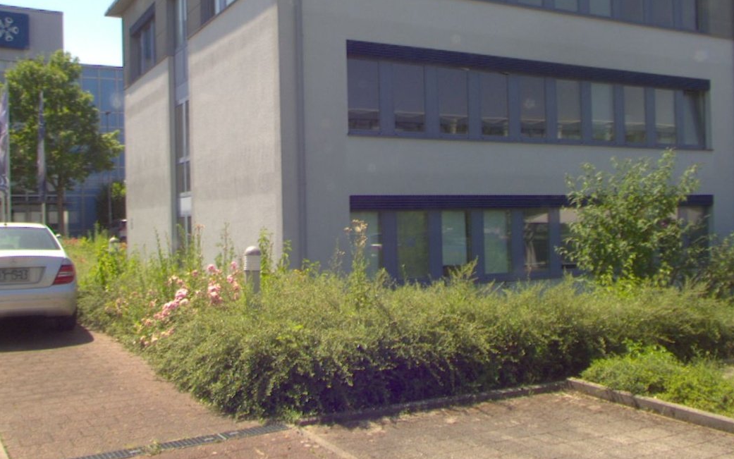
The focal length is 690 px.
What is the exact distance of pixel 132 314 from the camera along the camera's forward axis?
847 centimetres

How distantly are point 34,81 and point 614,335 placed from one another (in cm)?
3492

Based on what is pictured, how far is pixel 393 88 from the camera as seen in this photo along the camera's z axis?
15.6 m

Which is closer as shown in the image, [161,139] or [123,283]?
[123,283]

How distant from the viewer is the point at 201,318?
634cm

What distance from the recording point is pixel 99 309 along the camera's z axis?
9.02 meters

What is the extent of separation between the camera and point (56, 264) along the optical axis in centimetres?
822

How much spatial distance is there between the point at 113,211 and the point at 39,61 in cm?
1010

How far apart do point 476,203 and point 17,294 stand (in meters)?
11.2

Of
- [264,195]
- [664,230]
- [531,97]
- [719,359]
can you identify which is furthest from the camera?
[531,97]

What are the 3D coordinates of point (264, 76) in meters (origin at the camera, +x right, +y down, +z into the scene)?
(-2.21, -3.13, 14.51)

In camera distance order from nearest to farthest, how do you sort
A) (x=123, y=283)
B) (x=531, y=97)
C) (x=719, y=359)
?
(x=719, y=359)
(x=123, y=283)
(x=531, y=97)

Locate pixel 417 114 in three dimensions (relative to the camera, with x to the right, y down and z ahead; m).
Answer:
(1.09, -2.54, 16.10)

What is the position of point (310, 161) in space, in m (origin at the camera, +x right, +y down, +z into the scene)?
(-1.20, -1.35, 14.25)

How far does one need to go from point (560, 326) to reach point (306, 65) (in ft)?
29.1

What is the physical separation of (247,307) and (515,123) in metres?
12.6

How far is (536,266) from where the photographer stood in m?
18.2

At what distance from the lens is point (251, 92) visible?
15.1 m

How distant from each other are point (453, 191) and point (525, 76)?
3.75m

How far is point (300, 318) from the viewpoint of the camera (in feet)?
19.3

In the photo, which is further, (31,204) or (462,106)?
(31,204)

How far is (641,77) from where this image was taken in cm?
1983

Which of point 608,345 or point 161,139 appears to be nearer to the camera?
point 608,345
